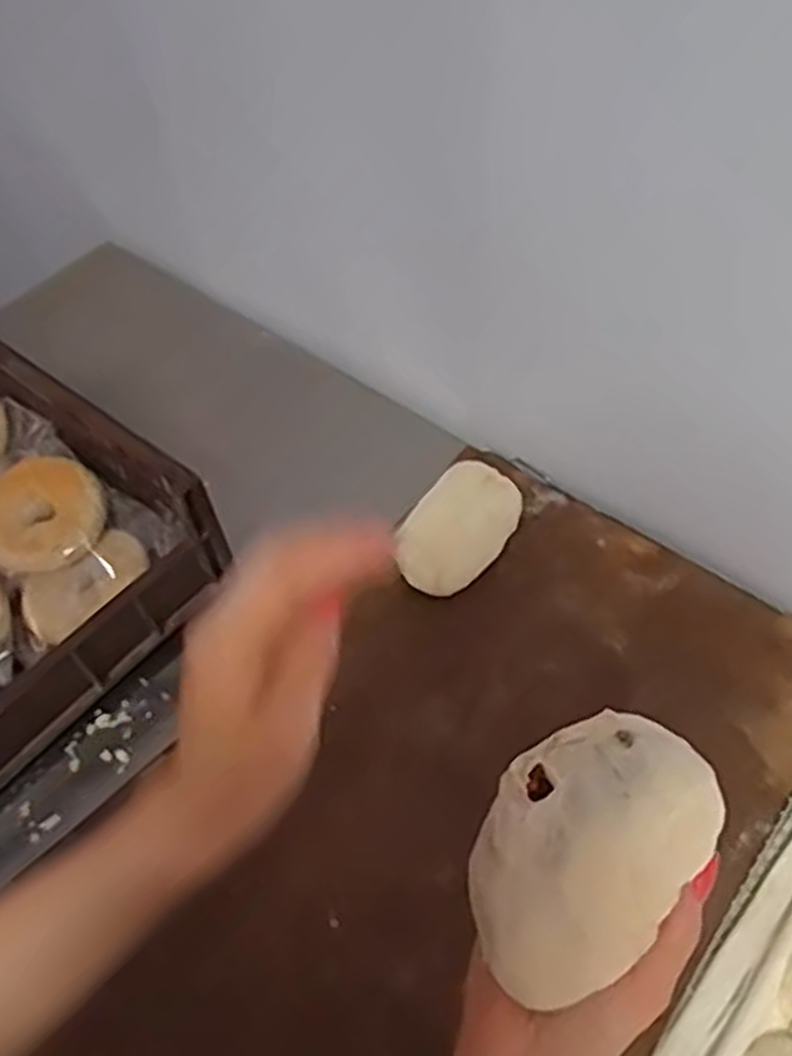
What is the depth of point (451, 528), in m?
0.794
